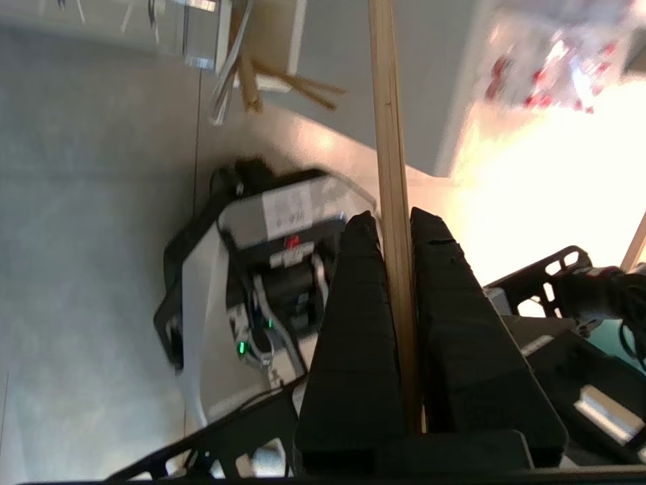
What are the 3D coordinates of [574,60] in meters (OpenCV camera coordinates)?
(0.684, -0.497, 1.141)

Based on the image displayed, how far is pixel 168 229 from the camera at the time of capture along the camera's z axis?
0.987 m

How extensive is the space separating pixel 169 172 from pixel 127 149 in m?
0.090

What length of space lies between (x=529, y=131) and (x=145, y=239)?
1.221 metres

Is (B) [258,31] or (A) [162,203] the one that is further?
(A) [162,203]

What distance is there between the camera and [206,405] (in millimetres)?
969

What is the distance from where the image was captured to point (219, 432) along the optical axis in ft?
1.592

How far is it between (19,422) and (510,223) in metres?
1.586

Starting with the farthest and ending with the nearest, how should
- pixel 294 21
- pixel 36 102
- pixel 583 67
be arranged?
pixel 583 67 → pixel 36 102 → pixel 294 21

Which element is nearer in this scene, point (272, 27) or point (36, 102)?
point (272, 27)

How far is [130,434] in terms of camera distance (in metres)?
1.207

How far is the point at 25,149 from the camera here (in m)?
0.773

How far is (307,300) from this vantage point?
101.2 cm

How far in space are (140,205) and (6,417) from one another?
1.477 feet

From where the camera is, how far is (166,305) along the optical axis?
85.9 centimetres

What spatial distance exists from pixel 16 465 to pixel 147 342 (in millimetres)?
332

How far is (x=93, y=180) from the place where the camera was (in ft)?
2.781

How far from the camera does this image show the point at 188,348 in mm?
913

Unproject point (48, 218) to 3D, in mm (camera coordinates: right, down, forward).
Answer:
(-506, -44, 841)

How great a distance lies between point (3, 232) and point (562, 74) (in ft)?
4.436

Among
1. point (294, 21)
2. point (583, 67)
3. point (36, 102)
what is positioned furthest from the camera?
point (583, 67)

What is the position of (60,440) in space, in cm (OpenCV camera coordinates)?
(-65.0, 49.2, 111.5)
